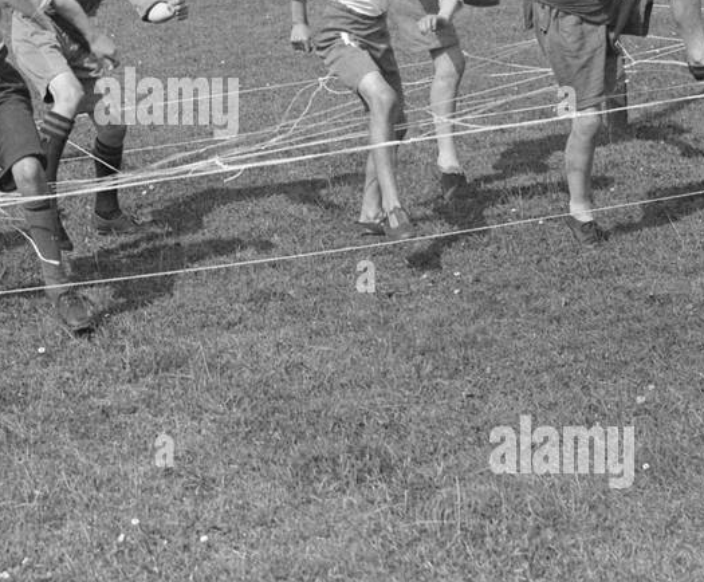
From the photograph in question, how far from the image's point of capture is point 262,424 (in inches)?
229

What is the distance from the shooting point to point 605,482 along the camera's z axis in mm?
5377

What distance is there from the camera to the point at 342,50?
7.55 metres

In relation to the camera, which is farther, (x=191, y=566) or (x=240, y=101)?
(x=240, y=101)

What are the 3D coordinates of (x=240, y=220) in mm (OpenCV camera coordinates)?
(-529, -334, 8136)

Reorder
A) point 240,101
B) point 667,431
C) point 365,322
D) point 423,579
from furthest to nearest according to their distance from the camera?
point 240,101 > point 365,322 > point 667,431 > point 423,579

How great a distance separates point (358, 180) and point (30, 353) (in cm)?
268

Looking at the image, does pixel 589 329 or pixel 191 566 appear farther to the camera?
pixel 589 329

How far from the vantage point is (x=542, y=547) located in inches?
196

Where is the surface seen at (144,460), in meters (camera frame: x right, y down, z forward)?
(-0.68, 0.55, 5.57)

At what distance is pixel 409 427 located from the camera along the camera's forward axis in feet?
19.0

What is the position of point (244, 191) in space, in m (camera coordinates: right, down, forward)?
(-0.54, -0.50, 8.63)

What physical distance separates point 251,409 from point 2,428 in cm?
86

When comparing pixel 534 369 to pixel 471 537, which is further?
pixel 534 369

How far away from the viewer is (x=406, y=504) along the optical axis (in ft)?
17.2

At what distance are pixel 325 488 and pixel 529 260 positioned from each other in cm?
230

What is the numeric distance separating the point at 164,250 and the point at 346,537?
2960 mm

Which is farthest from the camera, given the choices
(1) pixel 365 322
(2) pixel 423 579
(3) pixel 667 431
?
(1) pixel 365 322

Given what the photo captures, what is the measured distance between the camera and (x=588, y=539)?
5.01m

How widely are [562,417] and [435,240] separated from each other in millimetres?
1914

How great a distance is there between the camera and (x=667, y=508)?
518 centimetres

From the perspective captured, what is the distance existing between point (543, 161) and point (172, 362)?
10.1 feet

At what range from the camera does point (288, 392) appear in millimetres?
6100
